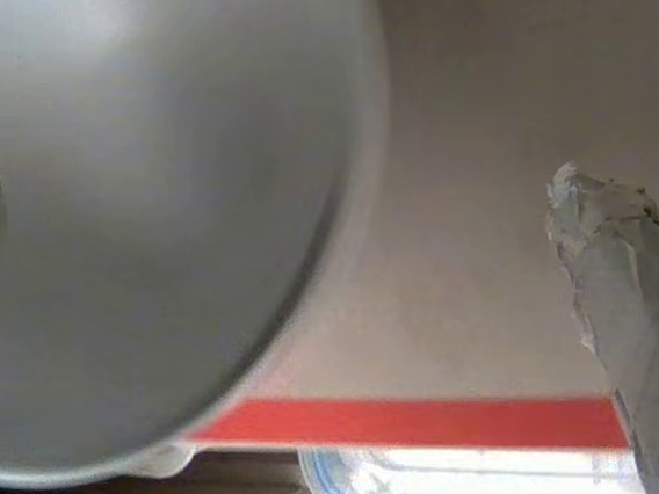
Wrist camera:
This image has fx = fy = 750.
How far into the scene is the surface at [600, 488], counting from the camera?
32.8 cm
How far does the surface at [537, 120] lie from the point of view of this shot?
15.1 cm
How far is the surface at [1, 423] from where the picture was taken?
12.4 cm
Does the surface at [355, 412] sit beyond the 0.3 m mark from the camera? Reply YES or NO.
NO
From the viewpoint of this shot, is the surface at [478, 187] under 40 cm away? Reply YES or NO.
YES
